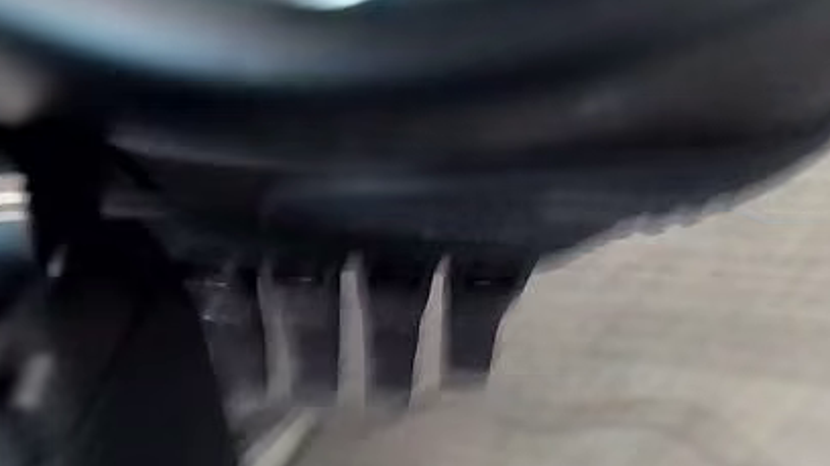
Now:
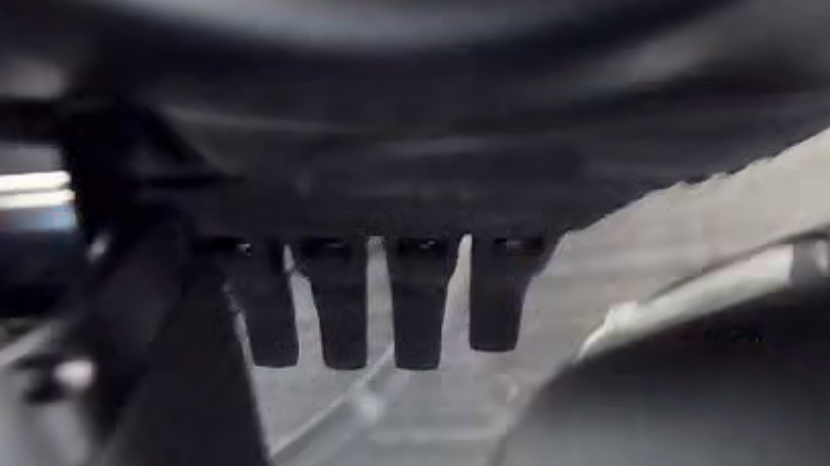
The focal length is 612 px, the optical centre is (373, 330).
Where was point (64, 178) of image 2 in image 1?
moved
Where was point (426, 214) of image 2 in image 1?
on the gripper
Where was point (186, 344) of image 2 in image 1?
on the gripper
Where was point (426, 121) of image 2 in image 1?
on the gripper
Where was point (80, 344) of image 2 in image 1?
on the gripper
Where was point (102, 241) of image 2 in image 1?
on the gripper
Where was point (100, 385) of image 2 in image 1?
on the gripper
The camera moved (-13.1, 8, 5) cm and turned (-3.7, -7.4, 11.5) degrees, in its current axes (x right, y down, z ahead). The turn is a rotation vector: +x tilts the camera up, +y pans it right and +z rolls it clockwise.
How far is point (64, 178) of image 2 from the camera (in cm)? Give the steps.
Same point in image 1: it moved, so can't triangulate
Depth ~ 5.4 cm
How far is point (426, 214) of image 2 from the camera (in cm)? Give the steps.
Same point in image 1: it moves with the camera, so can't triangulate
Depth ~ 7.5 cm
